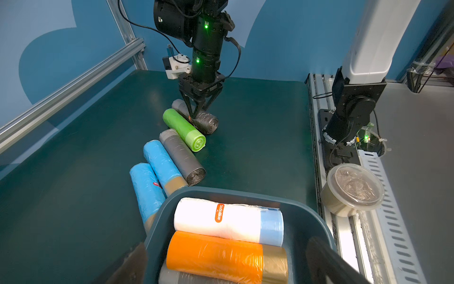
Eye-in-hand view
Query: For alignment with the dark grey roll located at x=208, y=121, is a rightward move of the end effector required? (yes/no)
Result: no
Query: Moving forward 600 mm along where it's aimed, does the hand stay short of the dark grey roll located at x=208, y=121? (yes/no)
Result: no
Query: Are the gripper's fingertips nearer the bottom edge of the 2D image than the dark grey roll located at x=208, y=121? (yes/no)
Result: yes
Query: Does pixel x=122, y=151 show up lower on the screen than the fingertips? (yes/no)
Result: no
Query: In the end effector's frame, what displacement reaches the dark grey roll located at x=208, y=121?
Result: left by 39 mm, then down by 30 mm, then forward by 327 mm
